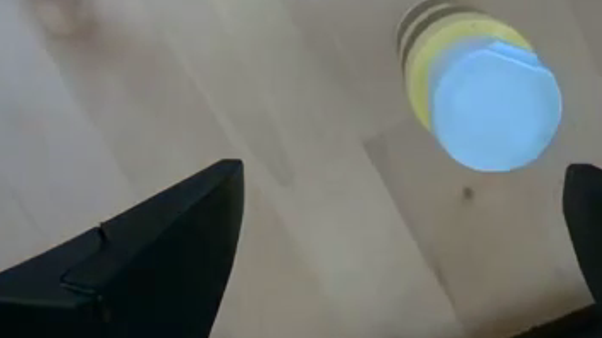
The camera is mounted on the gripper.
Measured against the claw, the yellow bottle at (x=481, y=96) lies right.
Counting only the direction the gripper points, the yellow bottle at (x=481, y=96) is ahead of the jaw tips by 0.010 m.
To aim directly at the yellow bottle at (x=481, y=96), the end effector must shift, in its own camera frame, up.
